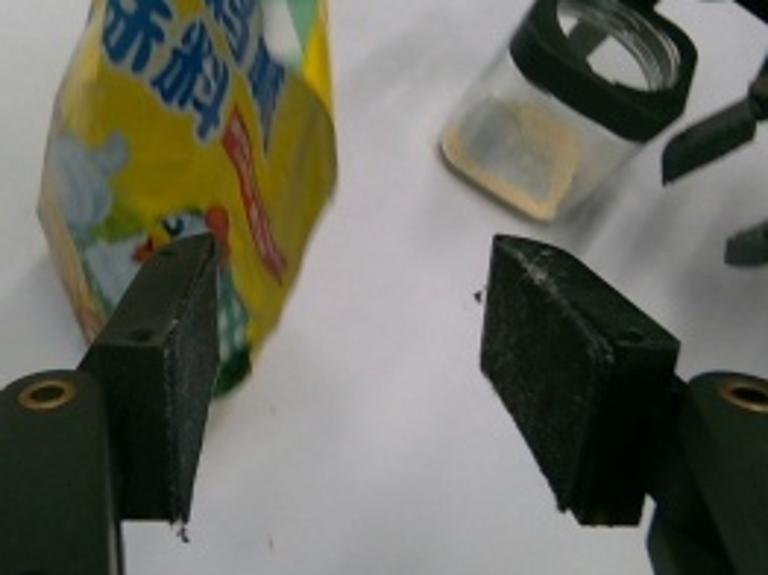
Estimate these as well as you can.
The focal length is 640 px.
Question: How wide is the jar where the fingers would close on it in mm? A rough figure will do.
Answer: 68 mm

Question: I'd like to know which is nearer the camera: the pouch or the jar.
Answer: The pouch

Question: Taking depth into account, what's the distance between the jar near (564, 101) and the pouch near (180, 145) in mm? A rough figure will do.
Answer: 176 mm

